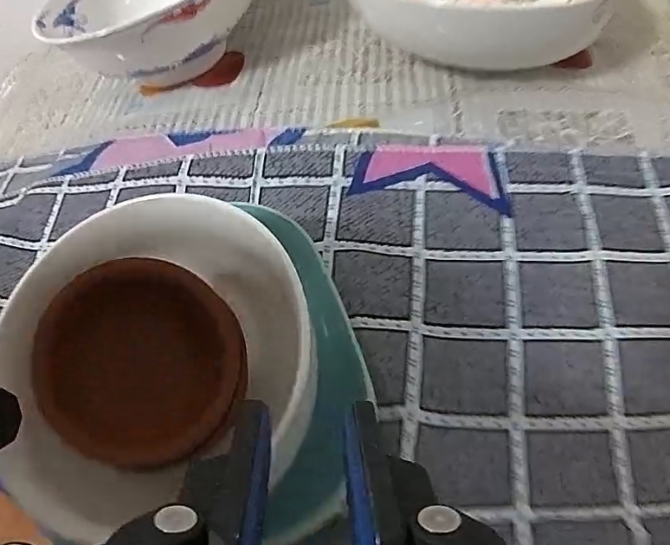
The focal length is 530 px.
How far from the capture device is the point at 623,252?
8.84 inches

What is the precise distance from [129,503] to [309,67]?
0.954ft

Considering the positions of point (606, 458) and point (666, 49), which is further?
point (666, 49)

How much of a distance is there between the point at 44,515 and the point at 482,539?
13.6 cm

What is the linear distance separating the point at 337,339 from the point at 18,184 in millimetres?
278

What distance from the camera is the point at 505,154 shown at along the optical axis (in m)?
0.262

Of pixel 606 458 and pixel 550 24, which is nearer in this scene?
pixel 606 458

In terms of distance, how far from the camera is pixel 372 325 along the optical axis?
0.728 feet

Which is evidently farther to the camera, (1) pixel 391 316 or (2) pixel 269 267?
(1) pixel 391 316

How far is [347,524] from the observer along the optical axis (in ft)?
0.570

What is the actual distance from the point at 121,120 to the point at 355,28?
0.183m

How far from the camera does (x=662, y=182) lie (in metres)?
0.240

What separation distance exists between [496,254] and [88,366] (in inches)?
6.96

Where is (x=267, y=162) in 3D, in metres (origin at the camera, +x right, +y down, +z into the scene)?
(-0.035, -0.058, 0.276)

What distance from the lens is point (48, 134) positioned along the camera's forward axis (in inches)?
14.18

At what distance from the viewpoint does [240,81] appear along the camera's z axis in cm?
34.8

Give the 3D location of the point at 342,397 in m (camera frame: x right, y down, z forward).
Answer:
(0.003, 0.040, 0.167)

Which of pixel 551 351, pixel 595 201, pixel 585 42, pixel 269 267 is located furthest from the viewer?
pixel 585 42

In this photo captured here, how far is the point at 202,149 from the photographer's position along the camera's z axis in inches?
11.38

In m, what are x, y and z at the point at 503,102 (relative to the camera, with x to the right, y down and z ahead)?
(0.097, -0.097, 0.285)

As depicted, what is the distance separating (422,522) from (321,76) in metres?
0.307

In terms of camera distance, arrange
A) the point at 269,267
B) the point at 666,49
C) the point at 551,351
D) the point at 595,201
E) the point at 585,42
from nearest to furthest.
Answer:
the point at 269,267 < the point at 551,351 < the point at 595,201 < the point at 585,42 < the point at 666,49

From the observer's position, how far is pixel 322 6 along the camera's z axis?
1.287 ft
